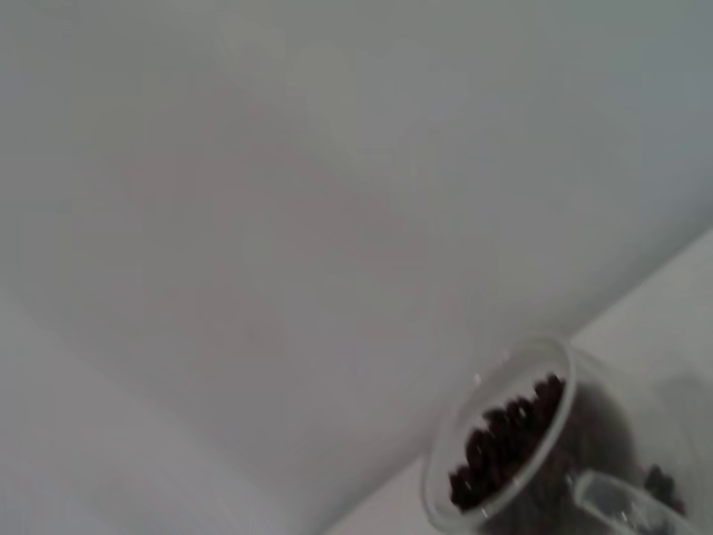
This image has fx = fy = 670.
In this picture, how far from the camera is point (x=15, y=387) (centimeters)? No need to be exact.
52
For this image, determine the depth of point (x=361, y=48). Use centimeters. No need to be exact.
37
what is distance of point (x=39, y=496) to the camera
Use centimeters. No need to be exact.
58
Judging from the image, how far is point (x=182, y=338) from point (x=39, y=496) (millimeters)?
227
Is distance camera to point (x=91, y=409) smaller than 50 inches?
yes
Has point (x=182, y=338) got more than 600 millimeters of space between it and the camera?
no
